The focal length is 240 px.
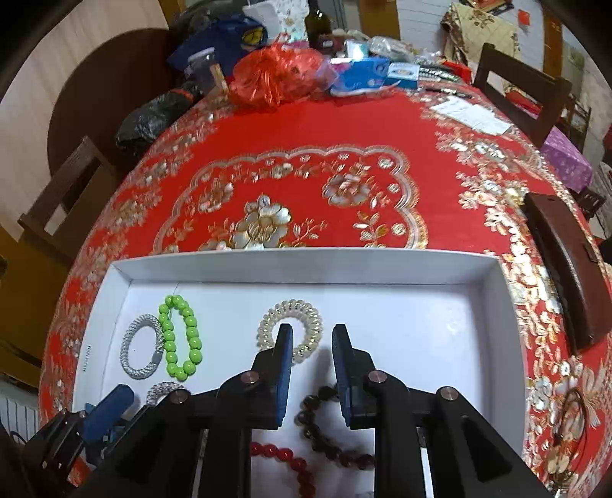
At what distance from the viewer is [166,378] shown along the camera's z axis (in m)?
0.147

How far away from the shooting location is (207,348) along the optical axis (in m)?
0.155

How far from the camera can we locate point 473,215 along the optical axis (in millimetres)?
174

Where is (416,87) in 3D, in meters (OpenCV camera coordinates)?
(0.237, -0.405, 0.357)

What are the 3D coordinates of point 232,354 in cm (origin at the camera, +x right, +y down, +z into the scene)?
(-5.2, 5.7, 15.0)

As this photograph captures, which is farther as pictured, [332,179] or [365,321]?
[332,179]

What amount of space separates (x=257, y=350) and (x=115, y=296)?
17.5 cm

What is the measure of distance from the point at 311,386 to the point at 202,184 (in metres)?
0.270

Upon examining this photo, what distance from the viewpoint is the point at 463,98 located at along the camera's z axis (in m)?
0.321

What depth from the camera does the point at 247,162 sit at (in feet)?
0.905

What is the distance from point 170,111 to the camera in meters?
0.566

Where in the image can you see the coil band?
[313, 327]

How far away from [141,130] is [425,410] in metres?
0.855

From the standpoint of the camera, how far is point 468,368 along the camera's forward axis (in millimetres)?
115

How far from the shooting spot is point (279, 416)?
0.217 ft

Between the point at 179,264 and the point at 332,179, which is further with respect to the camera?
the point at 332,179

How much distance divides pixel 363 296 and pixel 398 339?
0.123 feet
